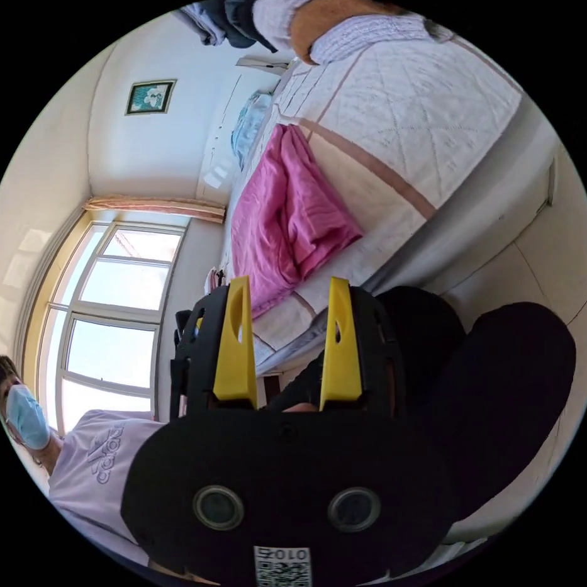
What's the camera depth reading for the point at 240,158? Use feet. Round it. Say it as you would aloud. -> Four feet
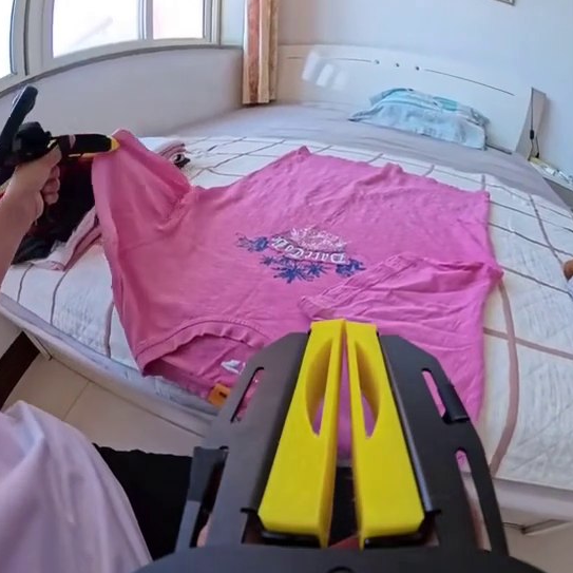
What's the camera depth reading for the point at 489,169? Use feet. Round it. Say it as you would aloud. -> Three feet
